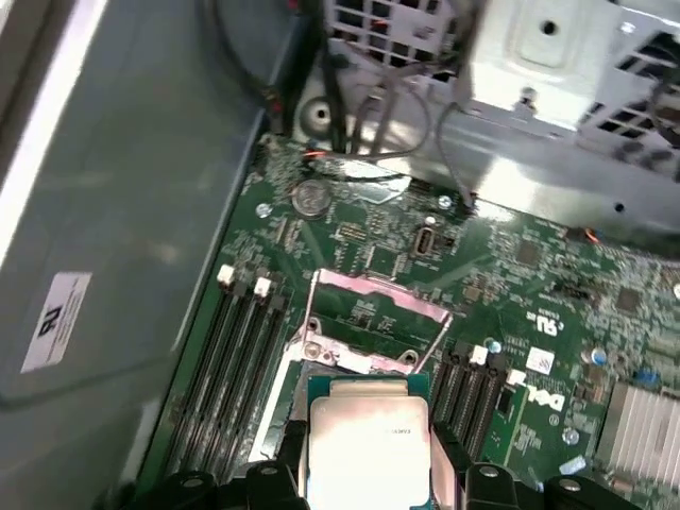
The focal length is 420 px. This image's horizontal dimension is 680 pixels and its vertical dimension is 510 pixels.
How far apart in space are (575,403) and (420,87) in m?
0.198

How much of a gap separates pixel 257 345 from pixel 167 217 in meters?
0.089

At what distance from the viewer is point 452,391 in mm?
221

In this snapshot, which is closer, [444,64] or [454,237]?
[444,64]

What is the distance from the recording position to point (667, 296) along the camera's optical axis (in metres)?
0.225

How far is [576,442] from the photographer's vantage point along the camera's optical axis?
21.8cm

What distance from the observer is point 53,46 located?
8.8 centimetres

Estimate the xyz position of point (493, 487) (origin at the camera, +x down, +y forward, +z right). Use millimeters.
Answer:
(53, 98, 36)

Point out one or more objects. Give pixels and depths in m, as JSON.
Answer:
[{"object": "cpu", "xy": [366, 446], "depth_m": 0.146}, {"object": "green board", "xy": [531, 266], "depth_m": 0.229}]

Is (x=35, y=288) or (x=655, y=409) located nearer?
(x=35, y=288)

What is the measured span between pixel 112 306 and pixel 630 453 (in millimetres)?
247

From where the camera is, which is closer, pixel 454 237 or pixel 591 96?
pixel 591 96

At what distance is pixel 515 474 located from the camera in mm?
216

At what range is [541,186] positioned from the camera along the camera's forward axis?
247 mm

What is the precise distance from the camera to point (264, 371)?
22.7cm

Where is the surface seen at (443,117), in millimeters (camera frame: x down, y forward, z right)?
(-86, 252, 63)

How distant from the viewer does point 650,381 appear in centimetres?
21.9

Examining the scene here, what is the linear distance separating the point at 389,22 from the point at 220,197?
0.123 meters
